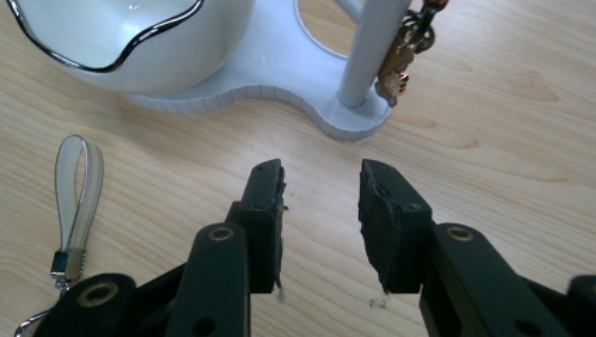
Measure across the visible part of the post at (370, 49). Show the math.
True span ≈ 1.8 cm
Opposite edges: (353, 42), (384, 56)
Apparent span = √((384 − 353)² + (56 − 42)²) = 34 px
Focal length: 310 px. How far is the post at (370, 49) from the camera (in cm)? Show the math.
Distance from the camera = focal length × true span ÷ apparent span = 310 × 1.8 ÷ 34 = 16.4 cm
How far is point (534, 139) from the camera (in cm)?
22.0
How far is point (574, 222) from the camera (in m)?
0.204
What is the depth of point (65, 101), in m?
0.223
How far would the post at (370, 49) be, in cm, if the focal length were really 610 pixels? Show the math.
Distance from the camera = focal length × true span ÷ apparent span = 610 × 1.8 ÷ 34 = 32.3 cm
